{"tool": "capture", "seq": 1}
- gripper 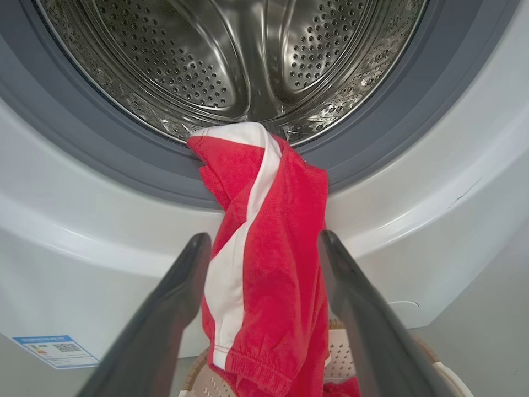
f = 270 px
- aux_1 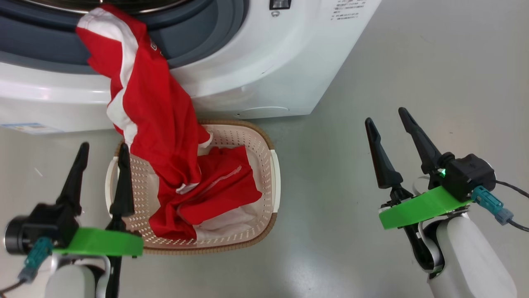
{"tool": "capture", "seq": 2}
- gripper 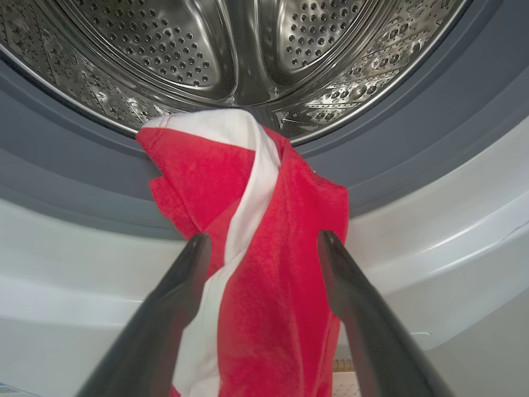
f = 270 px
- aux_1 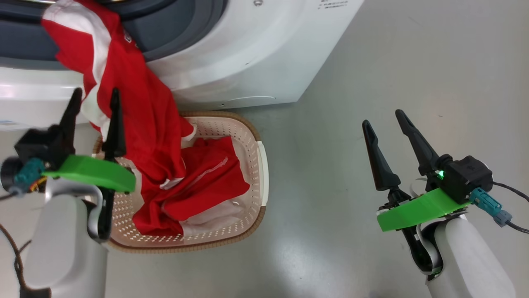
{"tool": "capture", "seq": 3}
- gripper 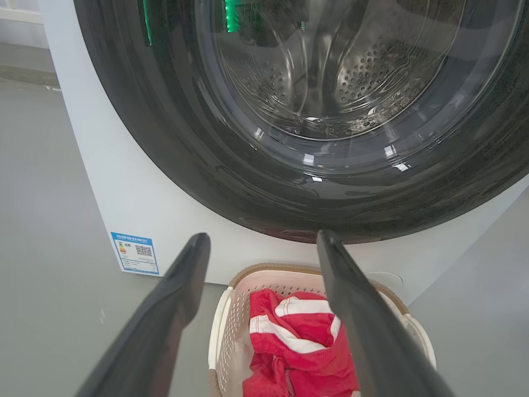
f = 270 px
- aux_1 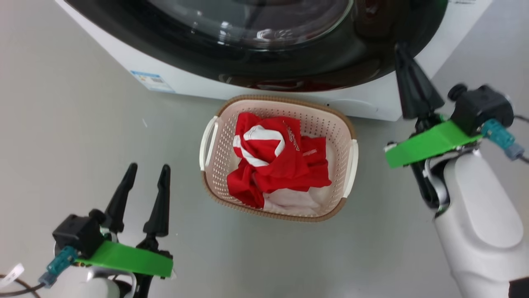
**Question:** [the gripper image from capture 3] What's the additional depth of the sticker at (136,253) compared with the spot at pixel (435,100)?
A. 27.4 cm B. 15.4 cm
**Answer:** B

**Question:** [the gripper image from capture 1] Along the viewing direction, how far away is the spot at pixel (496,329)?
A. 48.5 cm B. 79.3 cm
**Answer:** A

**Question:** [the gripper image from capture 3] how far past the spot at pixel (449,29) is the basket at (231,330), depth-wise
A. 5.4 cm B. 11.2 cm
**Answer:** B

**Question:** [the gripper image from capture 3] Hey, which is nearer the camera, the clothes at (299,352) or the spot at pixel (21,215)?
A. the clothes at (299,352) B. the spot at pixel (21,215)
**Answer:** A

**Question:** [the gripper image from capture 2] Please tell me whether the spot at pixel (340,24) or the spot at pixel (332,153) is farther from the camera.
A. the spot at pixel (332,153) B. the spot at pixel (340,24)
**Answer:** B

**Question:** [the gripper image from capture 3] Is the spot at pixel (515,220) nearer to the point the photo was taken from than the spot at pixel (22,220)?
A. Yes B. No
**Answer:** B

